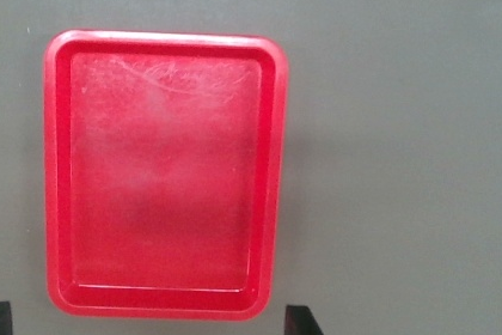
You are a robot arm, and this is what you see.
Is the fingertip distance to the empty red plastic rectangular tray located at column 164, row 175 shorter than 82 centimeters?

Yep.

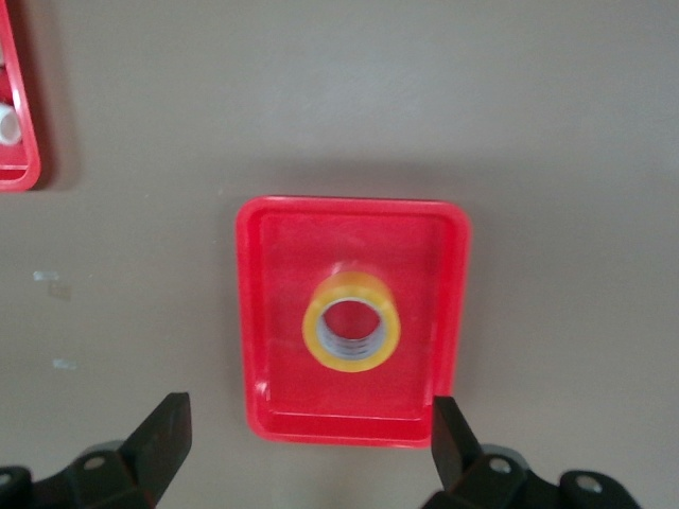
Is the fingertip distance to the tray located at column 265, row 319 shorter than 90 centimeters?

Yep.

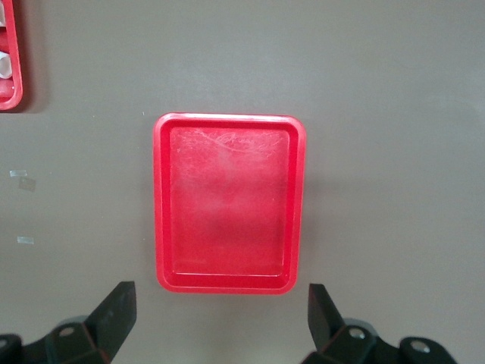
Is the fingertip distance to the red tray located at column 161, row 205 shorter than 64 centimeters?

Yep.

